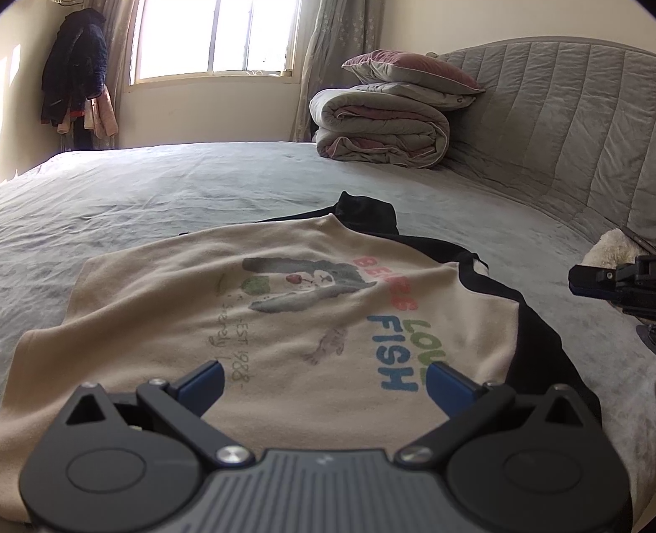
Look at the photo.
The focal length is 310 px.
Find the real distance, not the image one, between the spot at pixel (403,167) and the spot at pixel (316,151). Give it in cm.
38 cm
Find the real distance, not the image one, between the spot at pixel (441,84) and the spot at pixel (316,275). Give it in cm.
110 cm
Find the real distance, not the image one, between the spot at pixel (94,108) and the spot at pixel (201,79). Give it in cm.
89 cm
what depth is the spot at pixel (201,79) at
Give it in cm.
The depth is 204 cm.
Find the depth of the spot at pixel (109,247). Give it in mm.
Its depth is about 329 mm.
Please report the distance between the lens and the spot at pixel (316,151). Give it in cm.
123 cm.
